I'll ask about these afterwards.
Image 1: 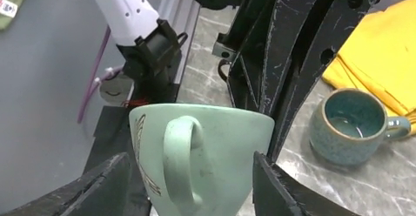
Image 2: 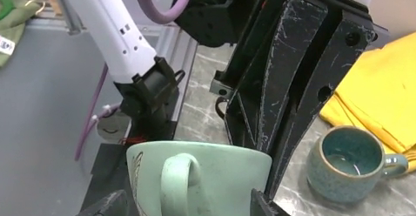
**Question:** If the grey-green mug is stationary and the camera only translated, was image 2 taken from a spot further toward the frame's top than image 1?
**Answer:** Yes

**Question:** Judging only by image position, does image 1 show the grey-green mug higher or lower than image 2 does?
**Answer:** Higher

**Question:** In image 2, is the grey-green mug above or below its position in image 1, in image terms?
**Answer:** Below

